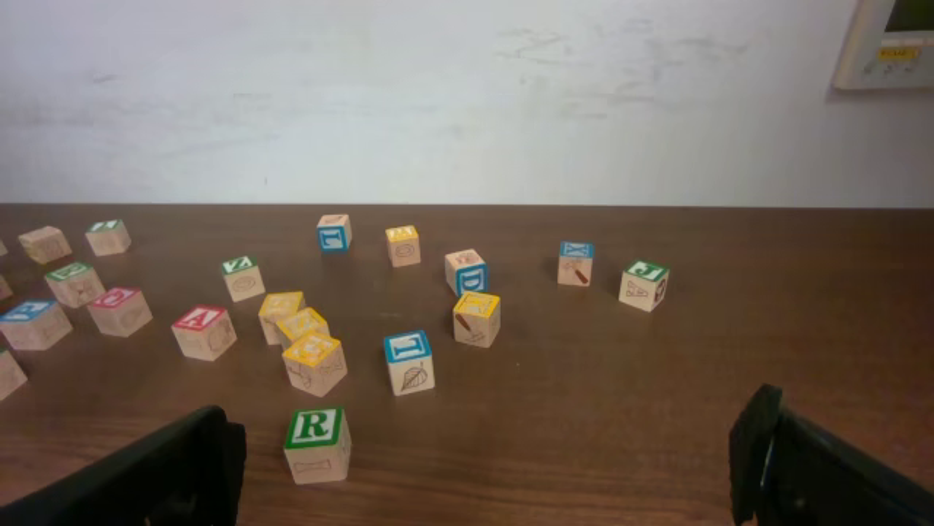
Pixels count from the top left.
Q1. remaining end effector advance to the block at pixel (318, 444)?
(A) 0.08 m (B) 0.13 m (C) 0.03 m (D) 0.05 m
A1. B

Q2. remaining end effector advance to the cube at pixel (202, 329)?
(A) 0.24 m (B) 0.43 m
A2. A

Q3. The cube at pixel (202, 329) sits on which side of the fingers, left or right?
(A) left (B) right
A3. A

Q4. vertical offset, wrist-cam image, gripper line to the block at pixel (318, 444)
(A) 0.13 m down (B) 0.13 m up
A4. A

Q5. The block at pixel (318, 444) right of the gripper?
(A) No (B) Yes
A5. A

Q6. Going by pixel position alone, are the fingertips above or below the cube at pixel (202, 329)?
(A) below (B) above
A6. A

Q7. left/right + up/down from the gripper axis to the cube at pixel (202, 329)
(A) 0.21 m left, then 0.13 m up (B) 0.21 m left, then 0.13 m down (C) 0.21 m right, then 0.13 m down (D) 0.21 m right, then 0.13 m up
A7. B

